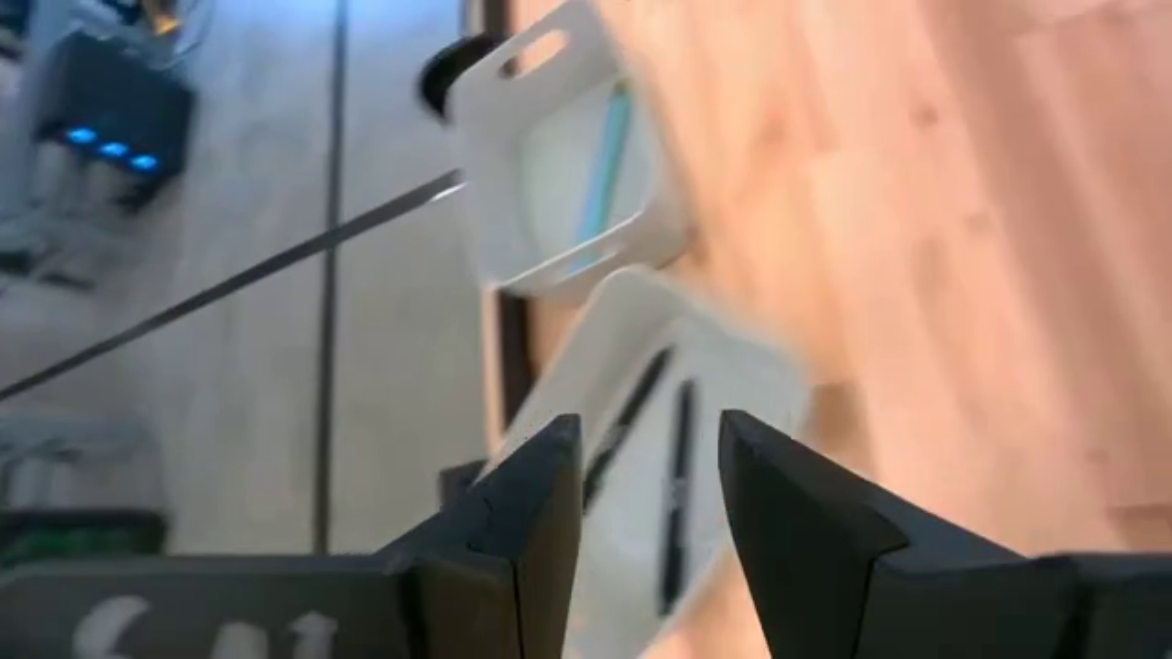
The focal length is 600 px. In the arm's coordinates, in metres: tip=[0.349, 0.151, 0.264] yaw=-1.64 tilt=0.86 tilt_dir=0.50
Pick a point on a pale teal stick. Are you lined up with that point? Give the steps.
Pale teal stick: pixel (605, 167)
Where the gripper would land if lowered vertically: (866, 509)
Offset right in the picture ≈ -0.145 m
Offset up in the picture ≈ 0.255 m
Picture right, in the arm's axes = (cos(yaw), sin(yaw)) = (cos(-1.64), sin(-1.64)) = (-0.069, -0.998)
Picture up, in the arm's axes = (-sin(yaw), cos(yaw)) = (0.998, -0.069)
Move = offset right × picture right + offset up × picture up = -0.145 × (-0.069, -0.998) + 0.255 × (0.998, -0.069) = (0.264, 0.127) m
Target = tip + move = (0.349, 0.151) + (0.264, 0.127) = (0.613, 0.278) m
Length of the move = √(0.264² + 0.127²) = 0.293 m
Lined up (within 0.02 m)? 0.293 ≥ 0.02, so no
